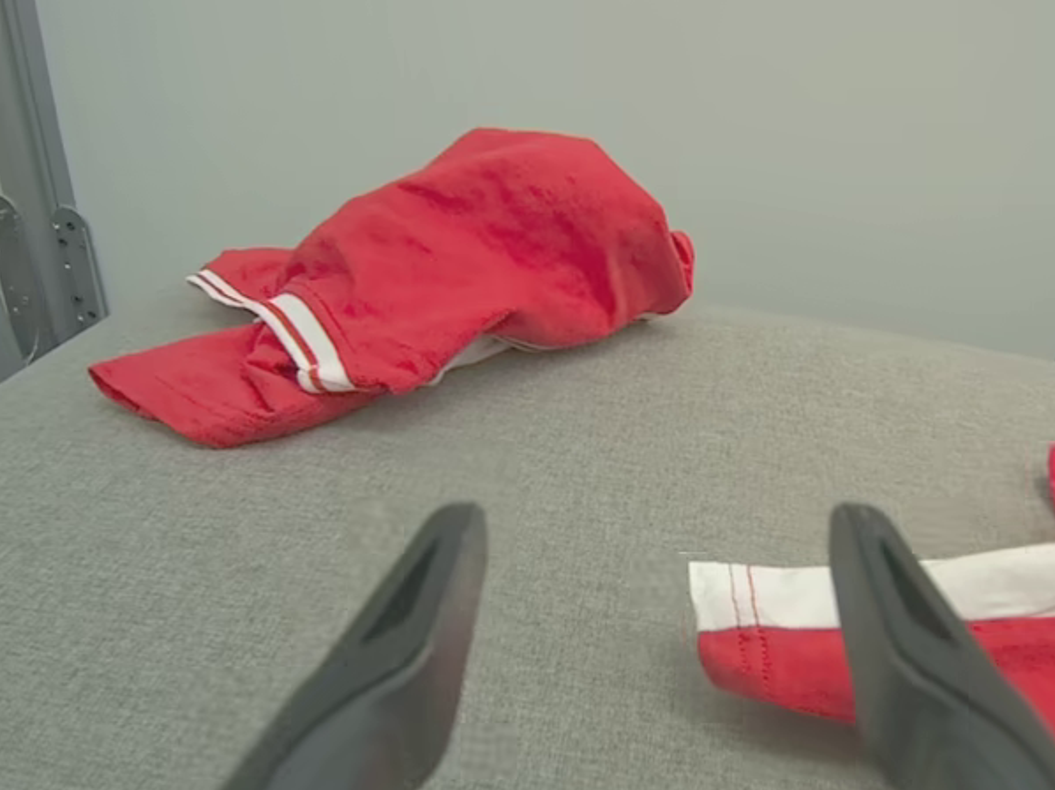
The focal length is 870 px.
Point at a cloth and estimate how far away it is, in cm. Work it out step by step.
Location: (500, 253)
Edge pixels: (91, 371), (653, 199)
Size in the image = √((653 − 91)² + (371 − 199)²) = 588 px
Real size ≈ 24.0 cm
Distance = focal length × real size ÷ size in the image = 870 × 24.0 ÷ 588 = 35.5 cm
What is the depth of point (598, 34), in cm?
69.3
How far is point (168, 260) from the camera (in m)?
0.834
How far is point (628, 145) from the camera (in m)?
0.737
